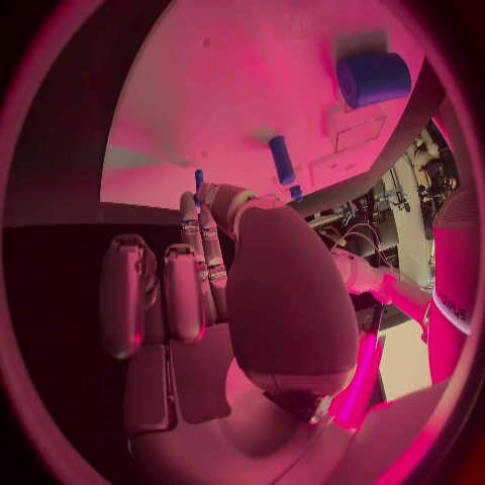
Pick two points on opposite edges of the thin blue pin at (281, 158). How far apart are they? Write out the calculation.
Real span ≈ 4.1 cm
Edge pixels: (275, 137), (289, 184)
Span in pixels = √((289 - 275)² + (184 - 137)²) = 49 px
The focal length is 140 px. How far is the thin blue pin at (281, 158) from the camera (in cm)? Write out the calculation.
Depth = focal length × real span / span in pixels = 140 × 4.1 / 49 = 11.7 cm
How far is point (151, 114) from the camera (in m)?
0.064
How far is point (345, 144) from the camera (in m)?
0.118
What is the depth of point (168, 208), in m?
0.210
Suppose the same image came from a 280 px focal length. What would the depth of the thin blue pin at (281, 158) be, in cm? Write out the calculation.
Depth = focal length × real span / span in pixels = 280 × 4.1 / 49 = 23.4 cm
